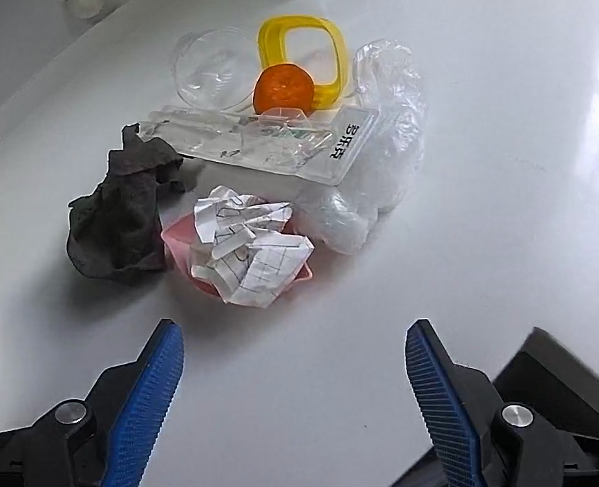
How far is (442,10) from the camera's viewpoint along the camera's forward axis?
33.7 cm

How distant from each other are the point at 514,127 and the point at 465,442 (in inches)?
9.33

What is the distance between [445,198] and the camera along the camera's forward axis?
0.236m

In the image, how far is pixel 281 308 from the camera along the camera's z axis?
0.749 feet

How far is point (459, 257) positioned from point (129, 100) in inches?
13.82

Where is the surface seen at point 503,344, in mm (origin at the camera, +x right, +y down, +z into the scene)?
(99, 49, 185)

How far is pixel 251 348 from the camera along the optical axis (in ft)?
0.725

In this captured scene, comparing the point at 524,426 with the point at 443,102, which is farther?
the point at 443,102

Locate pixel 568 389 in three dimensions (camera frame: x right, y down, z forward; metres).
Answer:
(0.127, 0.070, 0.164)

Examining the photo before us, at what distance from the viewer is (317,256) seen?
239 mm

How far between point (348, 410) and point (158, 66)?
1.297 feet

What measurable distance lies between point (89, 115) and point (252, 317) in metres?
0.323

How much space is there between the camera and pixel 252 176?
0.284m

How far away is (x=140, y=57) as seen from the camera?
44.6 cm

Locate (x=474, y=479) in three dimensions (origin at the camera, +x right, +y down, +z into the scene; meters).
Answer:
(0.032, 0.043, 0.064)

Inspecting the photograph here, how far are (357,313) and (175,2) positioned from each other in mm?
523

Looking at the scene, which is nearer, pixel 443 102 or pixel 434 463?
pixel 434 463

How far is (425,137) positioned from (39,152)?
15.77 inches

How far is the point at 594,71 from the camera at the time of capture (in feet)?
0.834

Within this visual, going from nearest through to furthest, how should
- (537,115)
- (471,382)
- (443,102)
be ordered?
(471,382) → (537,115) → (443,102)

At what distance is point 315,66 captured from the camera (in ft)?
1.099

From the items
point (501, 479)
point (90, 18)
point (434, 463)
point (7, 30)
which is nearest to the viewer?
point (501, 479)

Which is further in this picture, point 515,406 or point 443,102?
point 443,102
